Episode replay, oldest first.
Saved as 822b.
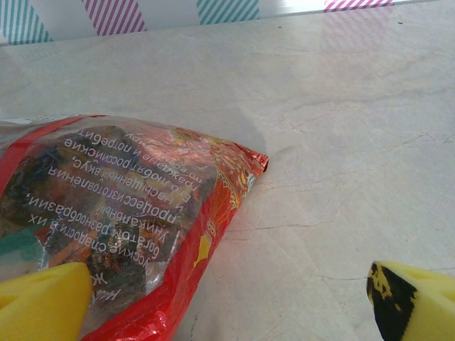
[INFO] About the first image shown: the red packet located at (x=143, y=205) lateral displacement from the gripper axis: Left 38 mm
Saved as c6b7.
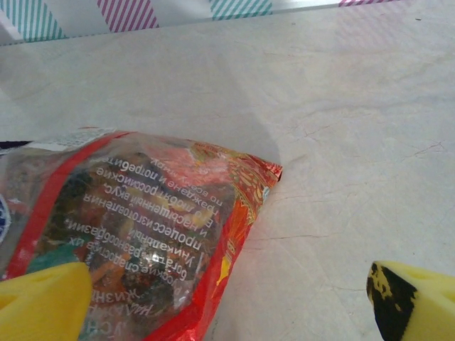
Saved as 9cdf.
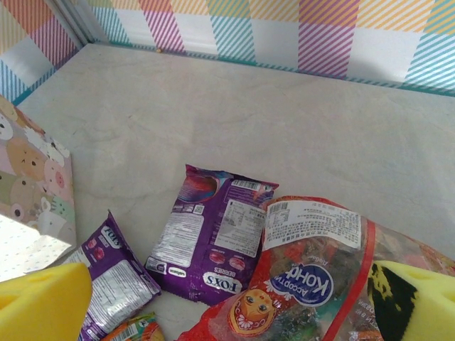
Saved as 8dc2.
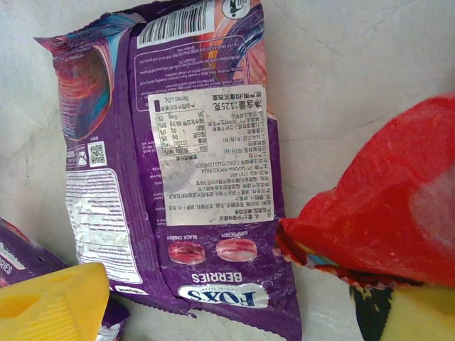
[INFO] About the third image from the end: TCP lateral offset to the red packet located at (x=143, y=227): Left 42 mm
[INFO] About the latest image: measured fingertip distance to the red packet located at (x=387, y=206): 54 mm
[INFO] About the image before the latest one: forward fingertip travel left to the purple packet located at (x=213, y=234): 195 mm
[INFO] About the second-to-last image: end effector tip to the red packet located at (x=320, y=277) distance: 153 mm
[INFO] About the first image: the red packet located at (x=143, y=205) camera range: 126 mm
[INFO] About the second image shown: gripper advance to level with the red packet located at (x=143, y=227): 44 mm
